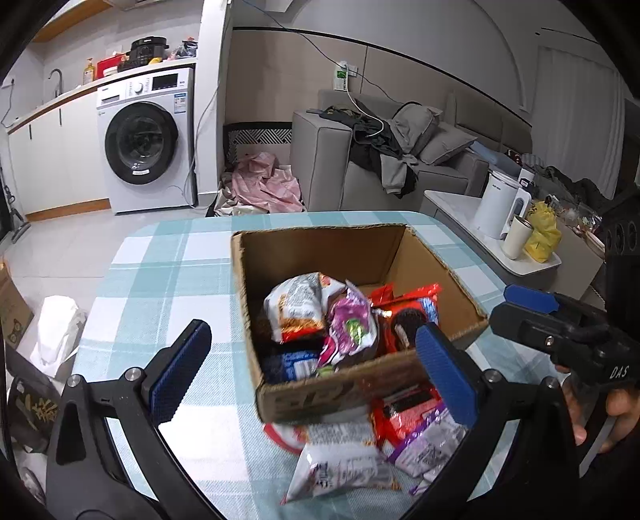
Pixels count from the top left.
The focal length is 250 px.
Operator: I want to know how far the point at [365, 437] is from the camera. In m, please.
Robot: approx. 0.143m
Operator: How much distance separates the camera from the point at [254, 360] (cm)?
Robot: approx. 12.9cm
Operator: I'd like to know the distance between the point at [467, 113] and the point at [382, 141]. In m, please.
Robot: approx. 1.383m
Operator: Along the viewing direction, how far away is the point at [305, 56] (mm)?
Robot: approx. 1389mm
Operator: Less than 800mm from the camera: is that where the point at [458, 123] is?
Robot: no
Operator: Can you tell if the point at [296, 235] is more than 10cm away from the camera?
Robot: yes
